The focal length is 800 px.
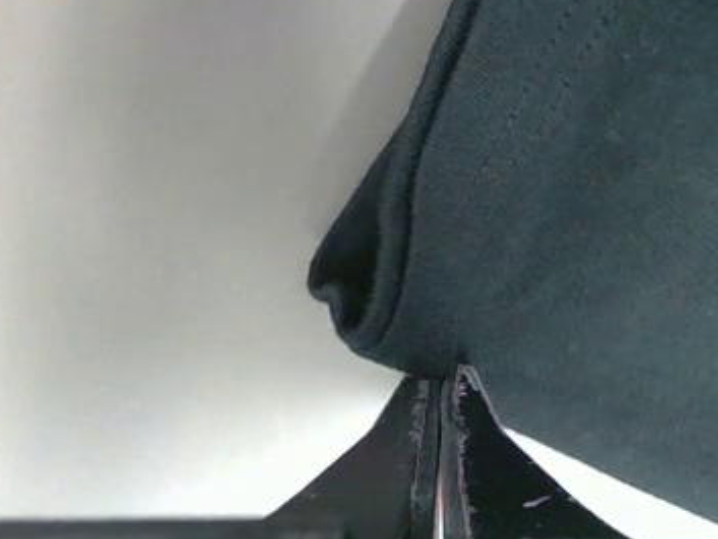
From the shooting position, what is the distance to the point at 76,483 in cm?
15.7

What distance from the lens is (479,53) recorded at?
0.124 metres

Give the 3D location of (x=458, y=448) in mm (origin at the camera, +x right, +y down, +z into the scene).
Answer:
(13, 23, 103)

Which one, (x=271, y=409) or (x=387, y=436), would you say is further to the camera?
(x=271, y=409)

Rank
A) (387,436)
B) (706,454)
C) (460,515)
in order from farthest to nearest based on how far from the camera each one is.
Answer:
(706,454) > (387,436) > (460,515)

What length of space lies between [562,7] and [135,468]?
0.114 m

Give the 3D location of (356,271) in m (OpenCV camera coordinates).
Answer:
(0.000, 0.000, 0.138)

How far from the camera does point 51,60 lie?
0.402 feet

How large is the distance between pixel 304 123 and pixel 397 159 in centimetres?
1.6

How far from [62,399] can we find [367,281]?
0.060 metres

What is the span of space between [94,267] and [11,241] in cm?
1.3

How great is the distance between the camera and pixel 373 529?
7.6 centimetres

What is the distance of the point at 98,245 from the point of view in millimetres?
136

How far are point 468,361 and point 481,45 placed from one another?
0.184 feet

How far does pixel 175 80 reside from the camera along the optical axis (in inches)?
4.90

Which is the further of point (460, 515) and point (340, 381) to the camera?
point (340, 381)

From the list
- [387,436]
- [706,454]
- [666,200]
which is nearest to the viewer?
[387,436]

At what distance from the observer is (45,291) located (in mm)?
139

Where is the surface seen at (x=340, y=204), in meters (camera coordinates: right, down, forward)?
(-0.003, -0.011, 0.134)

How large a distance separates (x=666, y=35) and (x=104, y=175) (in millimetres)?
93

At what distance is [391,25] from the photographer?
0.398 ft

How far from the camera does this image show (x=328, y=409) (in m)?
0.152

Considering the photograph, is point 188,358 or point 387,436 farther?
point 188,358
